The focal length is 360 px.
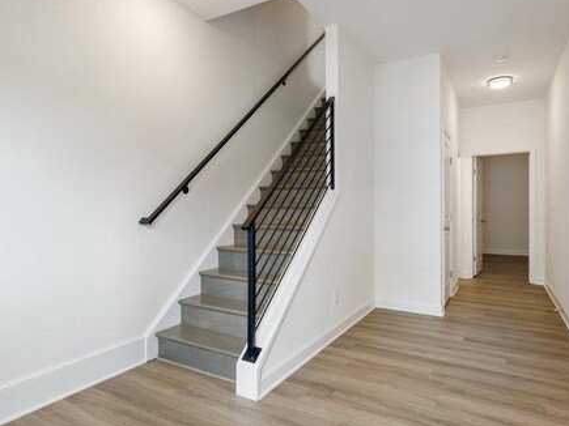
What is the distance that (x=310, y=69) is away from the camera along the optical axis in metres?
4.91

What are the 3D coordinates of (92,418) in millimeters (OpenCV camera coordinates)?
(-1004, 1085, 1948)

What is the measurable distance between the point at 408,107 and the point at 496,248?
235 inches

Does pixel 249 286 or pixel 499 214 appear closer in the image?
pixel 249 286

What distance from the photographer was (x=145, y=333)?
2.64m

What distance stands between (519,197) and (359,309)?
21.0ft

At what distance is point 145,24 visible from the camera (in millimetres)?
2641

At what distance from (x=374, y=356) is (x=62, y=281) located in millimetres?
2145

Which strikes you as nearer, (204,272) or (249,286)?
(249,286)

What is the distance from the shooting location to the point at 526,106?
199 inches

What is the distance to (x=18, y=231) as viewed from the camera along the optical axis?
79.2 inches

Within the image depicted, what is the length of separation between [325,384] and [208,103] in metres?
2.36

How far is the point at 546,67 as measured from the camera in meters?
3.85

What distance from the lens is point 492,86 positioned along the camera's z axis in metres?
4.44

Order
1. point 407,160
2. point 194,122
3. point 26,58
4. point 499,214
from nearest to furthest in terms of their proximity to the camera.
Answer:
point 26,58 → point 194,122 → point 407,160 → point 499,214

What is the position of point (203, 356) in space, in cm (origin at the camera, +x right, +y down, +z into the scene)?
(-53, 96, 244)

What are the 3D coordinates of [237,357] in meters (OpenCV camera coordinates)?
(-0.29, 0.91, 2.29)

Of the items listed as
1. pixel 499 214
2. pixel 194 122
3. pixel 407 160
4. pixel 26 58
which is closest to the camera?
pixel 26 58

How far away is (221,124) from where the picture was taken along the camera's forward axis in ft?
10.7

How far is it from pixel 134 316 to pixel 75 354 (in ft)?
1.35

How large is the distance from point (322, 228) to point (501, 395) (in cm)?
157

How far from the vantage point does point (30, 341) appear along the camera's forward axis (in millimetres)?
2060

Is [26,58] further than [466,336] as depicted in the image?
No
